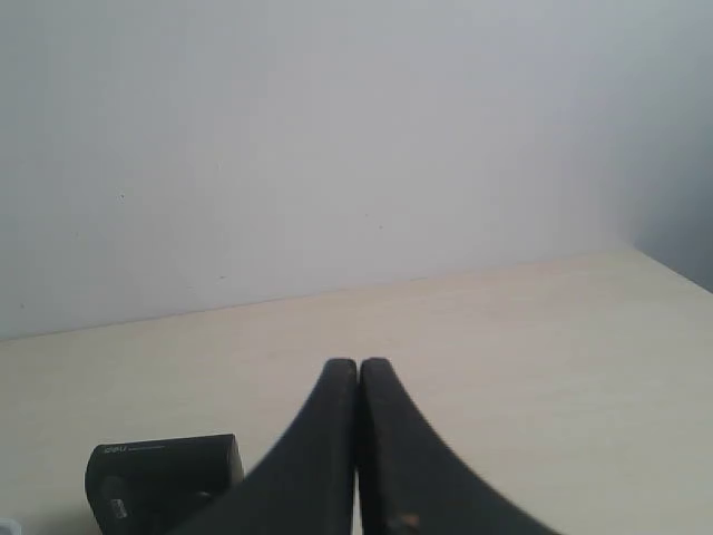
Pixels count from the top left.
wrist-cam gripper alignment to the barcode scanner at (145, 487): Left: 13 centimeters / down: 19 centimeters.
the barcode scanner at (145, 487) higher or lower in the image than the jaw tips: Lower.
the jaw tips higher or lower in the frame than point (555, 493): Higher.
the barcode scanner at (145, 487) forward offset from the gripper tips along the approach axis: 18 centimeters.
